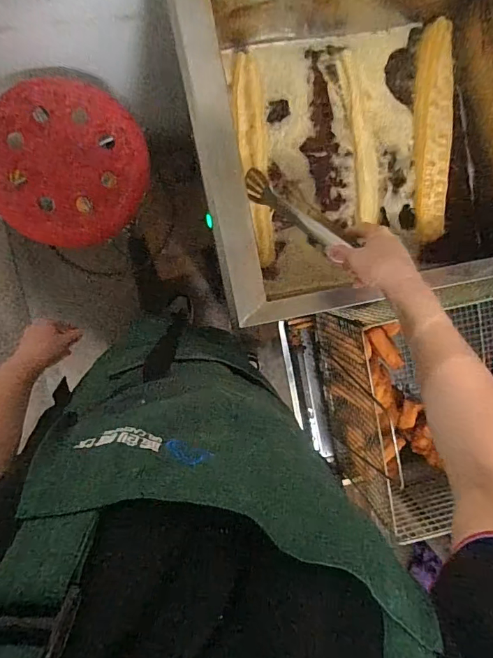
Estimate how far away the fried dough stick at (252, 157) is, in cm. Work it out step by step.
Edges: (245, 51), (262, 269)
True span ≈ 35.0 cm
Span in pixels = √((262 − 245)² + (269 − 51)²) = 219 px
Focal length ≈ 420 px
Distance = focal length × true span ÷ span in pixels = 420 × 35.0 ÷ 219 = 67.1 cm
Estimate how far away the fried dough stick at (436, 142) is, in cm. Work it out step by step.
Edges: (433, 21), (433, 241)
True span ≈ 35.8 cm
Span in pixels = 241 − 21 = 220 px
Distance = focal length × true span ÷ span in pixels = 420 × 35.8 ÷ 220 = 68.3 cm
